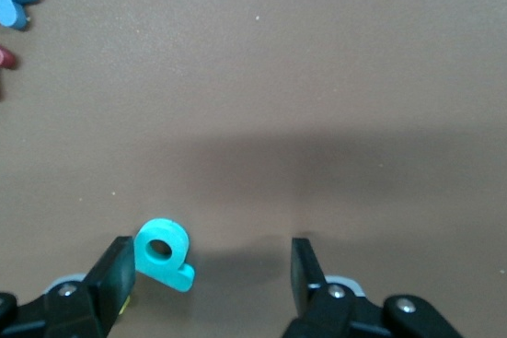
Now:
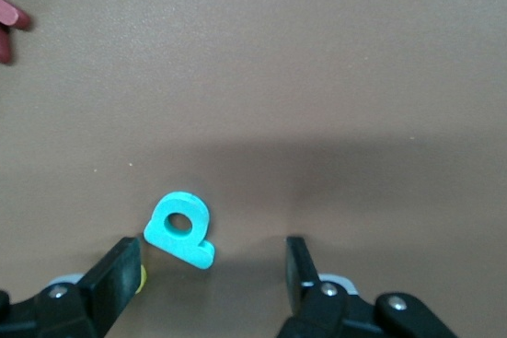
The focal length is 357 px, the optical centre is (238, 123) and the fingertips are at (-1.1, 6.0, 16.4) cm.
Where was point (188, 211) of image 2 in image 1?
[167, 238]
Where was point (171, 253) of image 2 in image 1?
[152, 277]
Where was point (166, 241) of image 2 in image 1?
[147, 266]
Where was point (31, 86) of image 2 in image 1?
[18, 120]
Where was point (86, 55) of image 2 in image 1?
[70, 91]
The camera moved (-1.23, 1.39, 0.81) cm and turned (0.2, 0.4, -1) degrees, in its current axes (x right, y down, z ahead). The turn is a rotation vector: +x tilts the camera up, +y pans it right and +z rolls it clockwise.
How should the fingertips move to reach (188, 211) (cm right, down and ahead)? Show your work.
Same point in image 1: (167, 238)
Lens distortion: small
Without the rotation = (167, 238) rotated by (-0.2, -0.4, 1) degrees = (162, 238)
Shift in y = 238 - 211 = 27 px
Pixels from centre = 238 - 123 = 115 px
Depth = (focal length * move down - pixels from centre * move ahead) / shift = (357 * 1.39 - 115 * 0.81) / 27 = (496.23 - 93.15) / 27 = 403.08 / 27 = 14.9 cm
Right of the camera = (x - centre x) * depth / focal length = (188 - 238) * 14.9 / 357 = -2.1 cm
Down from the camera = (y - centre y) * depth / focal length = (211 - 123) * 14.9 / 357 = 3.7 cm
Offset = (right, down, depth) - fingertips = (-2.1, 3.7, 14.9) - (-1.1, 6.0, 16.4) = (-1.0, -2.3, -1.5) cm
Would the fingertips close on that exact spot? no
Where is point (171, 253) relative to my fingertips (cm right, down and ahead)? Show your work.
Same point in image 1: (152, 277)
Lens distortion: small
Without the rotation = (152, 277) rotated by (-0.2, -0.4, 1) degrees = (147, 277)
Shift in x = 147 - 171 = -24 px
Pixels from centre = 147 - 238 = -91 px
Depth = (focal length * move right - pixels from centre * move ahead) / shift = (357 * (-1.23) - (-91) * 0.81) / (-24) = (-439.11 - (-73.71)) / (-24) = -365.4 / (-24) = 15.2 cm
Right of the camera = (x - centre x) * depth / focal length = (171 - 238) * 15.2 / 357 = -2.9 cm
Down from the camera = (y - centre y) * depth / focal length = (253 - 123) * 15.2 / 357 = 5.5 cm
Offset = (right, down, depth) - fingertips = (-2.9, 5.5, 15.2) - (-1.1, 6.0, 16.4) = (-1.8, -0.5, -1.2) cm
Would the fingertips close on that exact spot? yes
